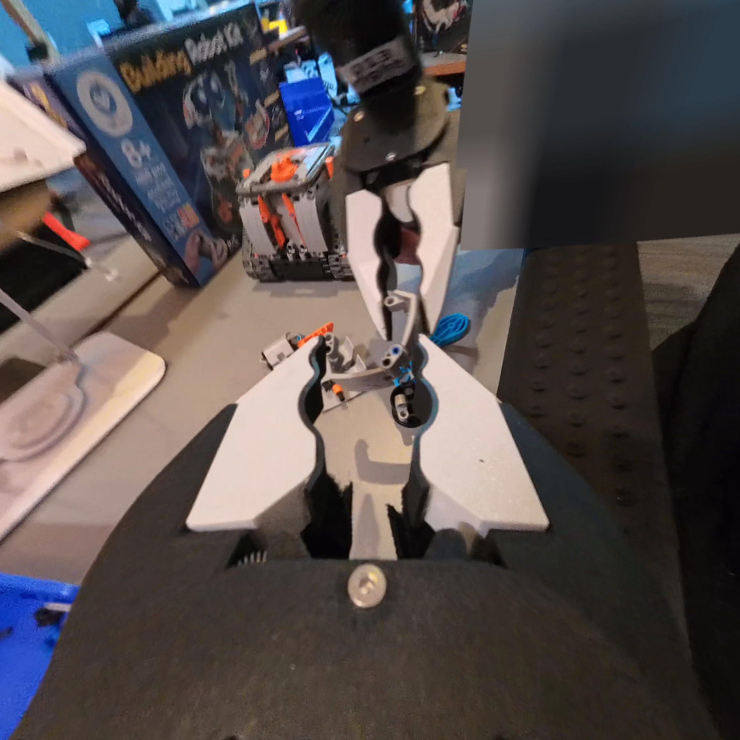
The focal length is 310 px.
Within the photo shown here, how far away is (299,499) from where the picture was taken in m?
0.07

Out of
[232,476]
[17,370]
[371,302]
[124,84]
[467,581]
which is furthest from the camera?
[17,370]

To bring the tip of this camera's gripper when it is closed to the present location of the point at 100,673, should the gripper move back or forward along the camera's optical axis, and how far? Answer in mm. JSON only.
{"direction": "back", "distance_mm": 108}

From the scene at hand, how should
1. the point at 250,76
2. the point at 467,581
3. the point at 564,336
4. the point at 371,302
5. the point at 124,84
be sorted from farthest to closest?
the point at 250,76 > the point at 124,84 > the point at 564,336 > the point at 371,302 > the point at 467,581

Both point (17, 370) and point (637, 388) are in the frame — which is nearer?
point (637, 388)

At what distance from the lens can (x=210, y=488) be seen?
0.224 feet

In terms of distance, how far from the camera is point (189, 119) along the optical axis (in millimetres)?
366

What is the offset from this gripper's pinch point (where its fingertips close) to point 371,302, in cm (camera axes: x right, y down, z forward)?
(0.1, -2.8, 4.8)

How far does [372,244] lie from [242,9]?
0.46 m

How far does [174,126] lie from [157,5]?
22.244 feet

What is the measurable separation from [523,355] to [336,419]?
162mm

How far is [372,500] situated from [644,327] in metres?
0.25

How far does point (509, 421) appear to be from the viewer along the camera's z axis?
86mm

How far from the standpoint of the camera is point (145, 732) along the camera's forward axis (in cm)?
3.6

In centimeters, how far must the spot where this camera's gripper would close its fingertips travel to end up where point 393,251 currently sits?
12.7

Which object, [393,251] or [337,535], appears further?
[393,251]

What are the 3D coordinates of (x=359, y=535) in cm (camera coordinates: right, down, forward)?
(-0.7, 11.2, 21.0)

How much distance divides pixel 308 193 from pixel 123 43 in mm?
224

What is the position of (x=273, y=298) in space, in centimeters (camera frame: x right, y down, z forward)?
(-12.0, -9.0, 38.7)

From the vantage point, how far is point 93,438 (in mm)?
302

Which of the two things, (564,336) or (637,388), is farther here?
(564,336)

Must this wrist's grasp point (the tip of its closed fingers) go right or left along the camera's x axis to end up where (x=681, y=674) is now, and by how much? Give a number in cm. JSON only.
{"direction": "right", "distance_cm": 4.4}

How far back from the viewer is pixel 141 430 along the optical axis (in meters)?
0.30

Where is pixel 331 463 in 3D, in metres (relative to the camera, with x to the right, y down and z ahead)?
(-0.030, 0.073, 0.244)

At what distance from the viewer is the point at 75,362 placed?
0.37m

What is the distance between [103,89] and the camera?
289 millimetres

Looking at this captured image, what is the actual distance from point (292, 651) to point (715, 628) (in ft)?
0.73
